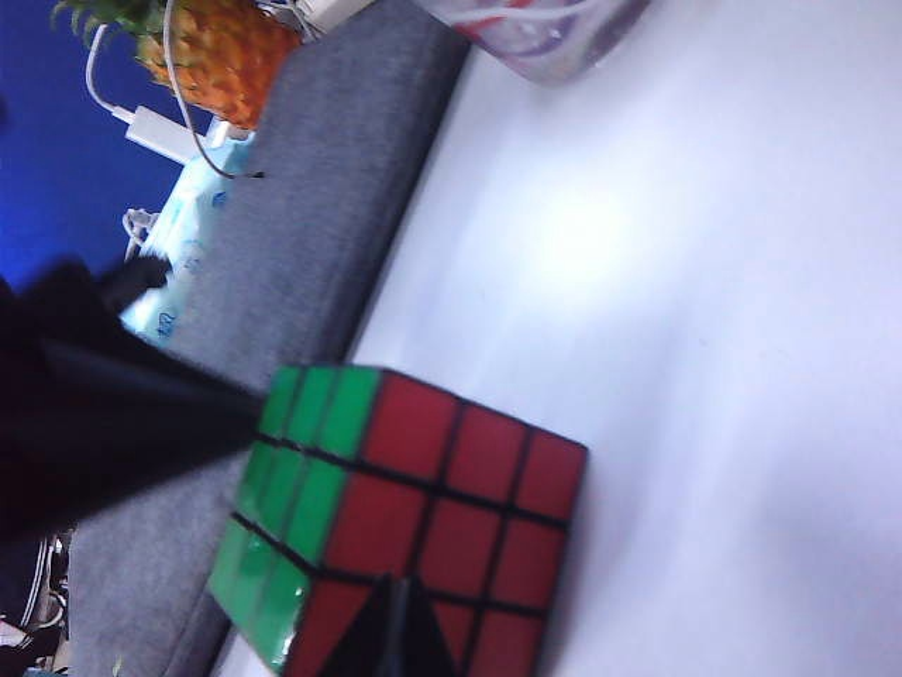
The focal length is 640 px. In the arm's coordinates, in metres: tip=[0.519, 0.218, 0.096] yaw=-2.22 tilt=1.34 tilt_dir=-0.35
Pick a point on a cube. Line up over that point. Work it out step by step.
Cube: pixel (381, 473)
Spot straight below the gripper: (643, 647)
Offset right in the image ≈ -0.013 m
Offset up in the image ≈ 0.023 m
Image right, in the arm's axes = (cos(yaw), sin(yaw)) = (cos(-2.22), sin(-2.22)) = (-0.605, -0.797)
Image up, in the arm's axes = (-sin(yaw), cos(yaw)) = (0.797, -0.605)
Move = offset right × image right + offset up × image up = -0.013 × (-0.605, -0.797) + 0.023 × (0.797, -0.605) = (0.026, -0.004) m
Goal = tip + move = (0.519, 0.218) + (0.026, -0.004) = (0.545, 0.214) m
Length of the move = √(0.026² + (-0.004)²) = 0.026 m
Lined up already (within 0.02 m)? 0.026 ≥ 0.02, so no
